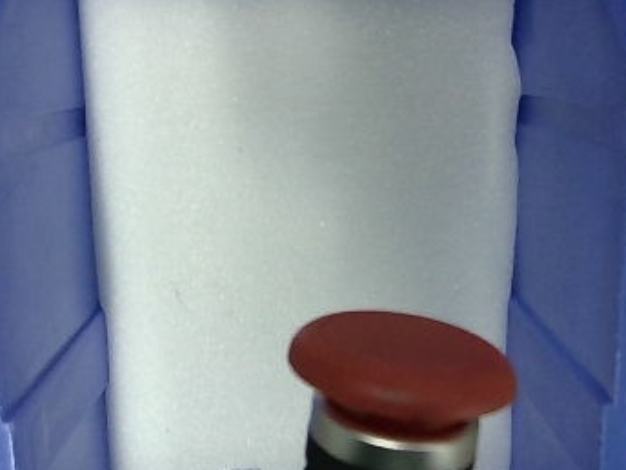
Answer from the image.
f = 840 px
Q: How far should the jaws open to grab the glossy red mushroom-capped button at pixel [403, 372]? Reply in plain English.
A: 1.4 inches, roughly.
Q: what is distance of the glossy red mushroom-capped button at pixel [403, 372] to the camera
Reply in plain English.
A: Roughly 5.4 inches.
